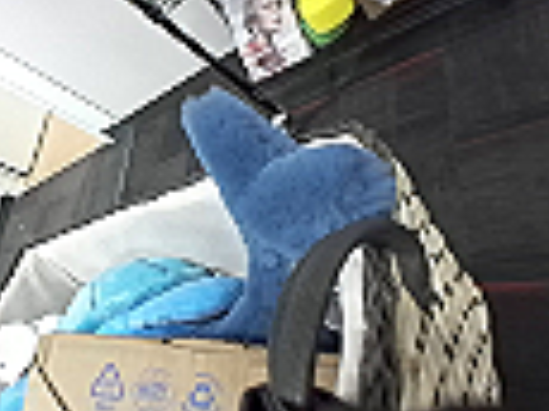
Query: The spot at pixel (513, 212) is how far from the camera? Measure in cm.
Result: Around 91.0 cm.
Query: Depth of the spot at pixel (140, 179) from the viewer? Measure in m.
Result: 1.897 m, roughly.
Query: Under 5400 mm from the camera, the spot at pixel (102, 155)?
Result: yes
